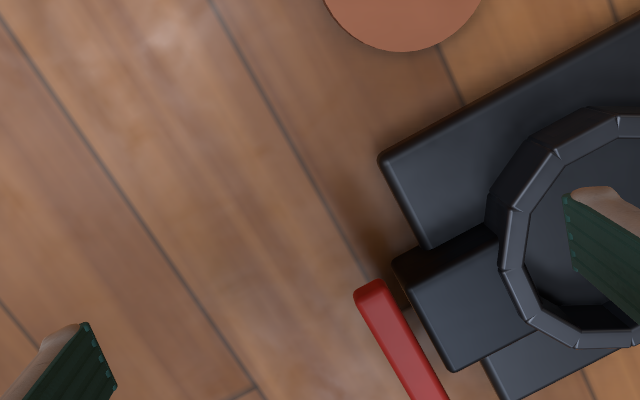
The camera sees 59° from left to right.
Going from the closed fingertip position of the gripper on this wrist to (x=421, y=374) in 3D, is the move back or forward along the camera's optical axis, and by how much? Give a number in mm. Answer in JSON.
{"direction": "forward", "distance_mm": 69}

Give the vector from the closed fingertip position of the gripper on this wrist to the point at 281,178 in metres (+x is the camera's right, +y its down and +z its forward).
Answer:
(-0.021, -0.039, 0.096)

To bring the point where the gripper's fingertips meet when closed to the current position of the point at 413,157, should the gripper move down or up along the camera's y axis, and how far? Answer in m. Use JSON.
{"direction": "up", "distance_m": 0.048}

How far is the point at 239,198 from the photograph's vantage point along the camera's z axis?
10.54 inches

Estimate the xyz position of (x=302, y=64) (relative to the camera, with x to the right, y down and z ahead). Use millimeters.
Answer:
(-8, -61, 252)

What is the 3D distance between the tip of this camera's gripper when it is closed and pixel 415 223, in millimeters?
106

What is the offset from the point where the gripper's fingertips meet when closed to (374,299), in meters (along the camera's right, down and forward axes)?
(0.019, 0.012, 0.056)

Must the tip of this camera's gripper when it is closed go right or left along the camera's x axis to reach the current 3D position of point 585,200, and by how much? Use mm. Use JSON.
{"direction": "right", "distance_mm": 69}

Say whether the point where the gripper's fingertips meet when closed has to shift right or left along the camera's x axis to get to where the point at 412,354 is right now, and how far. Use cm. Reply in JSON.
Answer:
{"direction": "right", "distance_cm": 3.6}

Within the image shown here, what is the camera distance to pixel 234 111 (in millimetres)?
255

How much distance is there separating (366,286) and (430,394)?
5.7cm

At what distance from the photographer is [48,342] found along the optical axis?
162 millimetres

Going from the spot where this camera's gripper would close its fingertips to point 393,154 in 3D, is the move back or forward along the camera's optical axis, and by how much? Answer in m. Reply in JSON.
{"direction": "forward", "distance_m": 0.085}

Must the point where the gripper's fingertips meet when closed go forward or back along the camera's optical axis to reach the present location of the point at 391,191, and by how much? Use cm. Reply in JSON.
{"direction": "forward", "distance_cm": 9.5}

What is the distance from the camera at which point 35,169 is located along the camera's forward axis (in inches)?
10.00

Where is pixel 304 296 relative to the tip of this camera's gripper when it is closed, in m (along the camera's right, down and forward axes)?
(-0.010, 0.021, 0.116)

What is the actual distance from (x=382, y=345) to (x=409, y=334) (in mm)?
12

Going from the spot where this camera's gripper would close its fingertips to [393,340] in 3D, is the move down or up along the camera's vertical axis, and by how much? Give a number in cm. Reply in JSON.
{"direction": "down", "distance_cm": 3.0}

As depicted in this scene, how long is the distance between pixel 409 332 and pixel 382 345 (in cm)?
1.2

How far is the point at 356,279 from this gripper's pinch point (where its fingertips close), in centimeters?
11.8
